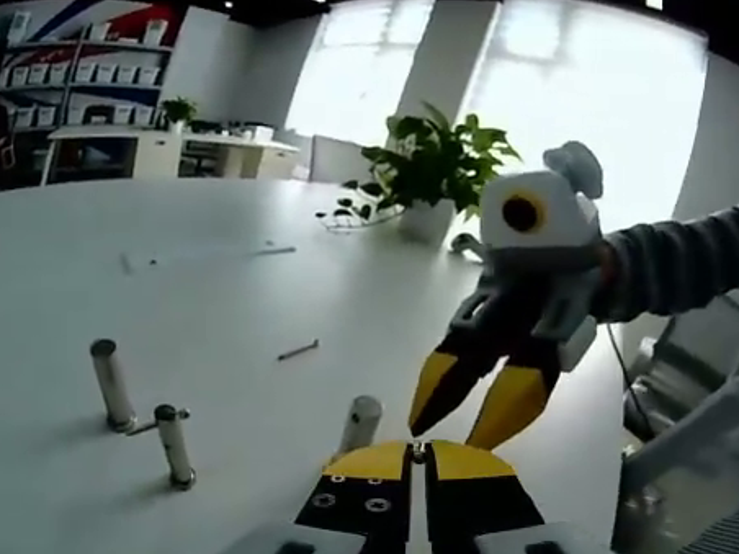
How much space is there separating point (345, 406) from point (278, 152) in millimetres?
3463

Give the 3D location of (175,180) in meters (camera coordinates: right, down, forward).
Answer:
(-0.579, -0.285, 0.882)

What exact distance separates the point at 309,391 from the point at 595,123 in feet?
8.883

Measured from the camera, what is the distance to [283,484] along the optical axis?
0.191 metres

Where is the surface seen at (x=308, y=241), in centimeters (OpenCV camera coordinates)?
(-11.8, -6.9, 65.6)

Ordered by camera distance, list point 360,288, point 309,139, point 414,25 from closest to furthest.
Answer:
point 360,288, point 414,25, point 309,139

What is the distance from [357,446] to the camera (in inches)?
7.87

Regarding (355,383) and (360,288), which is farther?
(360,288)

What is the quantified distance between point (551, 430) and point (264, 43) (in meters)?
6.118

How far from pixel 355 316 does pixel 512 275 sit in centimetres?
24.8

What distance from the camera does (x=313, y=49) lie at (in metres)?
3.866

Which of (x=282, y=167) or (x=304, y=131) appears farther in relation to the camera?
(x=304, y=131)

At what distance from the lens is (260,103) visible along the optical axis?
14.944ft

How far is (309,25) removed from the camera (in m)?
3.898

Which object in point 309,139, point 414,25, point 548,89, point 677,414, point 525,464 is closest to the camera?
point 525,464

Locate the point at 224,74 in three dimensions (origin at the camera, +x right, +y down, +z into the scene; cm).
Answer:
(-239.7, -321.1, 449.2)

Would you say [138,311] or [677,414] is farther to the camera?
[677,414]

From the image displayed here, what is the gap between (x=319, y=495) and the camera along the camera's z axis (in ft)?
0.240

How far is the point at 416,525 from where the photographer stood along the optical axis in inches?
7.06

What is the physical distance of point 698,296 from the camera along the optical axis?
0.207 metres

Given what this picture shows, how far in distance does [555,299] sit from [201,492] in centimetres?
24.7

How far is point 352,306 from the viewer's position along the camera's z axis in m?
0.452

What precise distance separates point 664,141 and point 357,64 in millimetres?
3221
